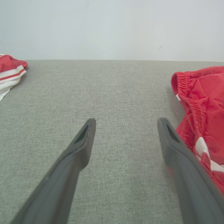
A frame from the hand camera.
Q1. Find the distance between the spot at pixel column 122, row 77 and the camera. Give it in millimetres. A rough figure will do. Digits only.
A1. 325

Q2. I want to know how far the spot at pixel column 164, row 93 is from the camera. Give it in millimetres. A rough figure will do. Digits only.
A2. 276

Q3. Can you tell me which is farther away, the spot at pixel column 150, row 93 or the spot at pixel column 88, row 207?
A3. spot at pixel column 150, row 93

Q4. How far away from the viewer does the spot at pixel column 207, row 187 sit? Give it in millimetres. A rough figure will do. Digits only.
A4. 57

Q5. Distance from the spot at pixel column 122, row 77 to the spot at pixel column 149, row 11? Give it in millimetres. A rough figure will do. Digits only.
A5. 377

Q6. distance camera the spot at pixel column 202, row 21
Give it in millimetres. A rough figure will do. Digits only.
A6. 559

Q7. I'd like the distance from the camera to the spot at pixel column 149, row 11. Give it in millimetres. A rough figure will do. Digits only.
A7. 540

